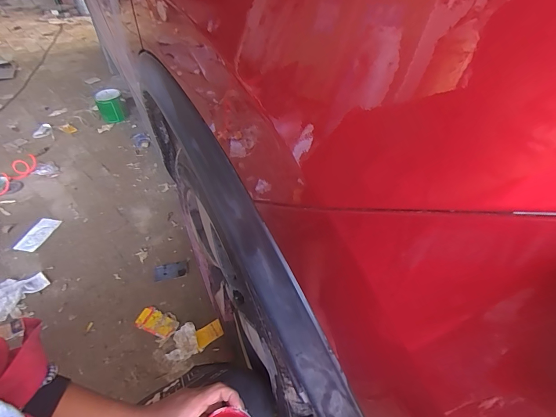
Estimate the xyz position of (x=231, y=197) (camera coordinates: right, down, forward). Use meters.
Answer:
(-0.043, -0.011, 0.301)

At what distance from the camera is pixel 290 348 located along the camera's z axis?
0.298m

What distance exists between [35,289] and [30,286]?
19 millimetres

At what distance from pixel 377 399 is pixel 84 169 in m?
1.726

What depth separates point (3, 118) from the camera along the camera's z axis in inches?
80.82

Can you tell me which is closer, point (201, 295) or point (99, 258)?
point (201, 295)

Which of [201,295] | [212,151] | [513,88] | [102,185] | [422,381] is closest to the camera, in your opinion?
[513,88]

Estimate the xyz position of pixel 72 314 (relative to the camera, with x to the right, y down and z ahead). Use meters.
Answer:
(-0.674, 0.349, 1.052)

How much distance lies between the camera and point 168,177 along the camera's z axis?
1.560 m

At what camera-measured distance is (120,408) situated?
0.433 metres

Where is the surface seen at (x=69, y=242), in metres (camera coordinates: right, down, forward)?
(-0.846, 0.140, 1.300)

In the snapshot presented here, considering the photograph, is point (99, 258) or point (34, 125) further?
point (34, 125)

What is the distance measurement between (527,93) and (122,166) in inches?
68.90

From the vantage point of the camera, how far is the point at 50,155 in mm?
1731

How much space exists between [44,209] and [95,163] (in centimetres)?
37.5

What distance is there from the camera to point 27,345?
0.413 meters

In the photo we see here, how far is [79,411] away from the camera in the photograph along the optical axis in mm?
413

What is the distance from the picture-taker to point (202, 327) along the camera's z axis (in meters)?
1.007

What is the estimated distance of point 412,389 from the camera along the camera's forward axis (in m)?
0.442

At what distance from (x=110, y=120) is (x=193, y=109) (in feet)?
6.472

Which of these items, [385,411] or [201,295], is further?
[201,295]

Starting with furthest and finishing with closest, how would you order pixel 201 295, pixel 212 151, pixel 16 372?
pixel 201 295 > pixel 16 372 > pixel 212 151

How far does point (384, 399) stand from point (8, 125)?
2508mm
